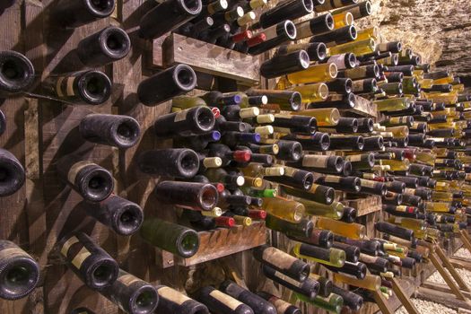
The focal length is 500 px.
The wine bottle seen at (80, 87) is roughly 2.7 inches across.
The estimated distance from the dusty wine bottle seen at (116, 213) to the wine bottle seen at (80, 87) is 11.0 inches.
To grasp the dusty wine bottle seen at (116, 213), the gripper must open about 2.8 inches.
